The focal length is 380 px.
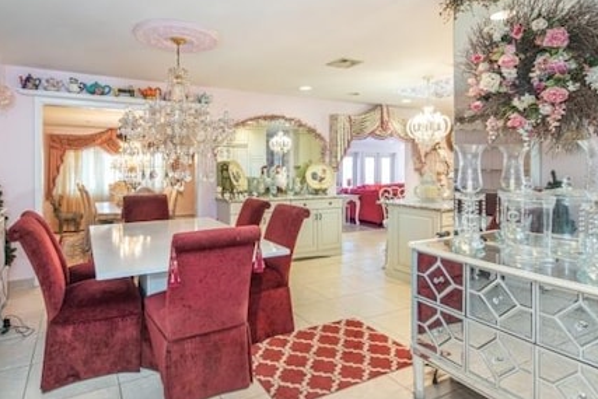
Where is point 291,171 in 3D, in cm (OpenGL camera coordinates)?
(-13, 46, -595)

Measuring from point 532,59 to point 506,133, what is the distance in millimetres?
433

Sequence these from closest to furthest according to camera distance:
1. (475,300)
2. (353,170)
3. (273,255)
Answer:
(475,300), (273,255), (353,170)

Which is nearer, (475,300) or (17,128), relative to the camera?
(475,300)

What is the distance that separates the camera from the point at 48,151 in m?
7.19

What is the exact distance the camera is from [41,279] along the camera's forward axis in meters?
2.08

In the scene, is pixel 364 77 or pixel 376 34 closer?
pixel 376 34

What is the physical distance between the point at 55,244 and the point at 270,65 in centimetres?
263

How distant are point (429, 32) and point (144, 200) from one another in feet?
10.8

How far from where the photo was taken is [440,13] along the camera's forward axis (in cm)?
263

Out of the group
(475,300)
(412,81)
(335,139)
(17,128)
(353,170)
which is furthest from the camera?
(353,170)

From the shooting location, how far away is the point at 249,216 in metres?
3.49

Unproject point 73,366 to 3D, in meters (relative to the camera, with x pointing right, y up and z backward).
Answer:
(-1.36, -0.99, -2.21)

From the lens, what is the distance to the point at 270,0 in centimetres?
235

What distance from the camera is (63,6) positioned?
2304mm

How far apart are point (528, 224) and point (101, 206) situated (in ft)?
21.2

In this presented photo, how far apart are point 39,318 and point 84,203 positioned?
13.2ft

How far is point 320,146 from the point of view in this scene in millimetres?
5999

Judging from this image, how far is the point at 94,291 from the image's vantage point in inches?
94.5

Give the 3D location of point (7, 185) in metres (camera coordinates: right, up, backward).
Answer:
(-3.12, 0.15, -3.73)

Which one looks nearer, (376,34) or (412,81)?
(376,34)

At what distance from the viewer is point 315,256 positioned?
17.8 ft

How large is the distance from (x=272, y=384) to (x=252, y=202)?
1.62 m
